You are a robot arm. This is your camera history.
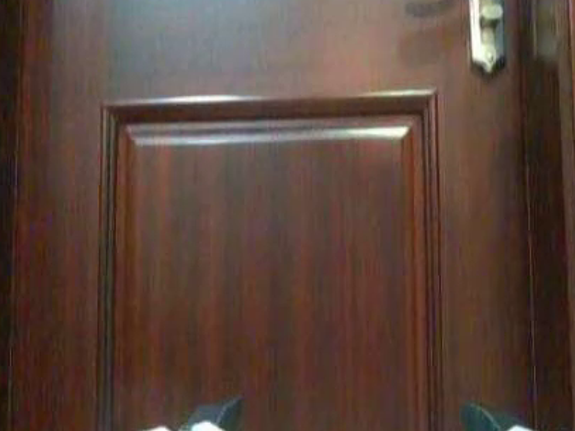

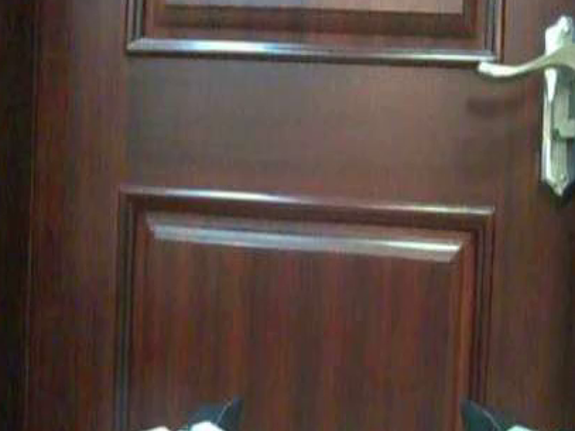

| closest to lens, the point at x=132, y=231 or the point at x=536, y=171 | point at x=536, y=171 |
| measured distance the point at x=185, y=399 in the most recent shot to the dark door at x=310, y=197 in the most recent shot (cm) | 24.7 |
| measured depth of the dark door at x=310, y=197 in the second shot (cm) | 55.6 |
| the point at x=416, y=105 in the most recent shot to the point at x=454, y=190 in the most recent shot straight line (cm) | 8.8 |
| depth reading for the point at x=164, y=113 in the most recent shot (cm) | 59.2 |
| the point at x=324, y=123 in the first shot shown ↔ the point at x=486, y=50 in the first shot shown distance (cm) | 23.0 |
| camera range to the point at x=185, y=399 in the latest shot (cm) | 57.9 |
